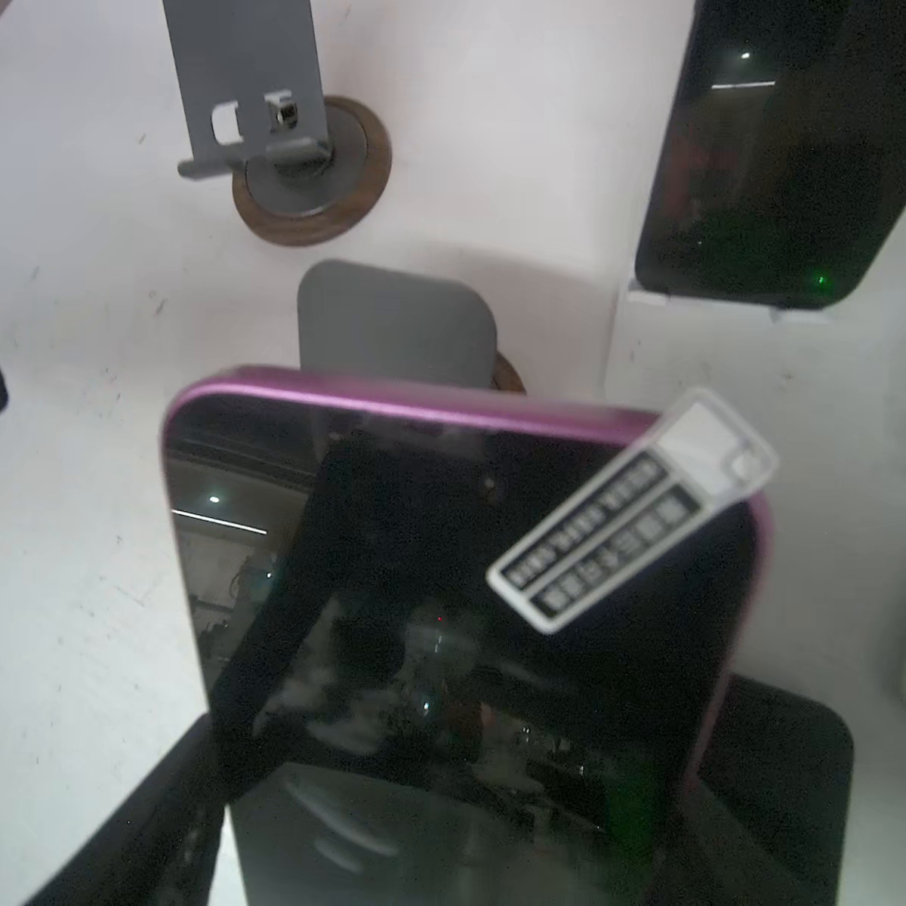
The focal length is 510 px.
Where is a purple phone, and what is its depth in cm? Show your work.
Location: (451, 756)
Endpoints: (195, 637), (734, 633)
Size in pixels = sqrt((734 - 195)**2 + (637 - 633)**2) = 539 px
Real size ~ 7.1 cm
Depth = focal length * real size / size in pixels = 510 * 7.1 / 539 = 6.7 cm
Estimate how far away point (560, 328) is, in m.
0.241
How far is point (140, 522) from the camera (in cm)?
25.5
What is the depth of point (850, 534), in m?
0.196
